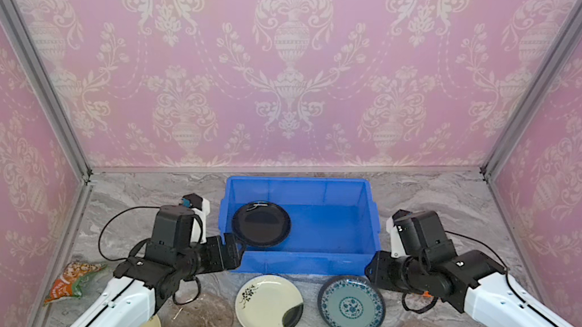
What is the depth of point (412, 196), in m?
1.18
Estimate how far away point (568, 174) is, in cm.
96.4
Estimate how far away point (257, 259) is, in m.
1.01
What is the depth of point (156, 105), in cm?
110.6
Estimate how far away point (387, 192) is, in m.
1.19
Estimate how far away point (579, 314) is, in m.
0.93
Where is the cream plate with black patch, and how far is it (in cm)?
(269, 305), 96.0 cm
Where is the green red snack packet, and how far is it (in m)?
(75, 277), 0.989 m
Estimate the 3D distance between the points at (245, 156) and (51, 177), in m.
0.52
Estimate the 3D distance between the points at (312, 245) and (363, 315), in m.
0.22
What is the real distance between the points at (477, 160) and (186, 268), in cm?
97.8
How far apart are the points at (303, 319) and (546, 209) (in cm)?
65.7
